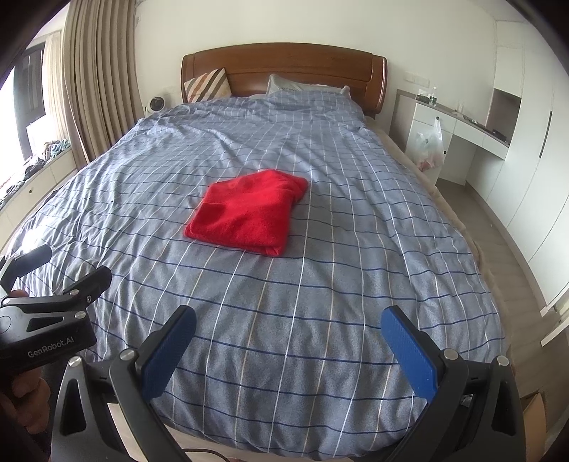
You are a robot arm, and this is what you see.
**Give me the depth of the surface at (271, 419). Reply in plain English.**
The surface at (271, 419) sits about 21.7 cm away.

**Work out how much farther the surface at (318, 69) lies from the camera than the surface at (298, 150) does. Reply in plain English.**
About 66.3 cm.

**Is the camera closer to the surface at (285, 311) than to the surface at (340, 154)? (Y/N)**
Y.

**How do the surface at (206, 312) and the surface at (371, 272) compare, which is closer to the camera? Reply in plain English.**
Should be the surface at (206, 312).

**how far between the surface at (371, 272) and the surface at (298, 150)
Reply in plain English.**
They're about 51.9 cm apart.

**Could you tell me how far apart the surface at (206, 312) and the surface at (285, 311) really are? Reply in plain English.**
My estimate is 10.9 cm.

